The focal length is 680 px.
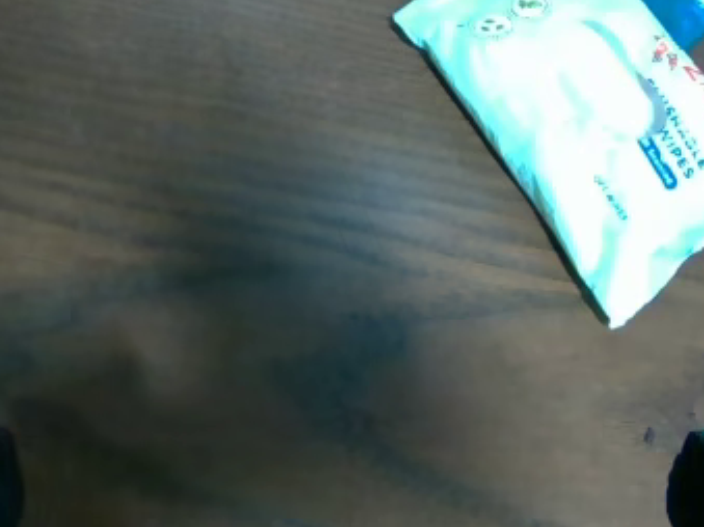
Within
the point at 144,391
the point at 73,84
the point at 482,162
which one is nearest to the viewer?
the point at 144,391

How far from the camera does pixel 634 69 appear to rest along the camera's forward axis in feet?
0.703

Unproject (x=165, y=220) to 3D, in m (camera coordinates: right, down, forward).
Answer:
(-0.055, -0.013, 0.197)

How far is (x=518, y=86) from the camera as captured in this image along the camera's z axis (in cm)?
21.6

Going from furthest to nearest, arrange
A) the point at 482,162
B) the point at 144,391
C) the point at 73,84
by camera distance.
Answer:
the point at 482,162 → the point at 73,84 → the point at 144,391

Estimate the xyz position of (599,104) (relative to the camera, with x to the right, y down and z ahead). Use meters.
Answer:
(0.079, -0.051, 0.214)

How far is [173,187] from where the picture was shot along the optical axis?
0.201 m

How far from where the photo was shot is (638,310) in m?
0.224

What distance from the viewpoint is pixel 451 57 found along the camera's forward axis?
0.224m

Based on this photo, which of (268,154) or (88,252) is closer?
(88,252)

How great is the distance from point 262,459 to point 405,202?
0.090 m

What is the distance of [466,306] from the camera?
210mm

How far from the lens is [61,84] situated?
0.668ft

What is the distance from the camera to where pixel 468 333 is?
0.681 ft

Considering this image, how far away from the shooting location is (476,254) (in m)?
0.217

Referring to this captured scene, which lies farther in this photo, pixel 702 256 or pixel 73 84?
pixel 702 256

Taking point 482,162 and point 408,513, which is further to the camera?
point 482,162

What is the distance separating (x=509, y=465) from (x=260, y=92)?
0.139 metres

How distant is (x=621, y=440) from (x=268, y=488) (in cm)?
10.7

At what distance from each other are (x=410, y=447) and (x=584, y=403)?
0.058m

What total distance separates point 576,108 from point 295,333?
11.4 cm

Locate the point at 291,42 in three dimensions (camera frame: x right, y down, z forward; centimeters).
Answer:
(-2.1, -7.6, 22.9)

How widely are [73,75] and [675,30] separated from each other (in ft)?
0.722
